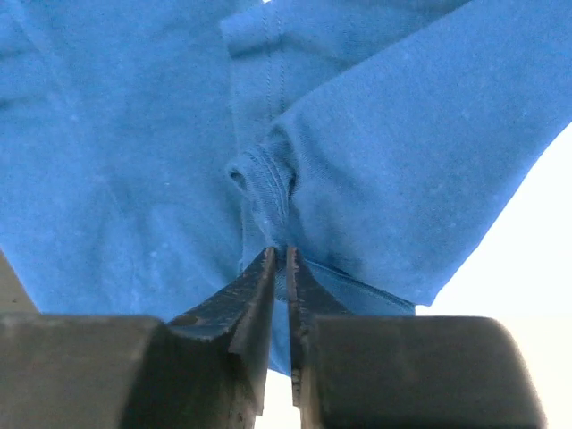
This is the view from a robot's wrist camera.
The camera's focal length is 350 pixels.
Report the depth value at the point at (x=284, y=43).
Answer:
152mm
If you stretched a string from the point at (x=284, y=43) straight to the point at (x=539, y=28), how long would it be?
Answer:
104mm
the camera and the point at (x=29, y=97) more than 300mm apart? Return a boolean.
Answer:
False
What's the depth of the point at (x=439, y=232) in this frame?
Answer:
161mm
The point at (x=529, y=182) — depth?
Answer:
178mm
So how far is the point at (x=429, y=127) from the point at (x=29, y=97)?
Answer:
184mm
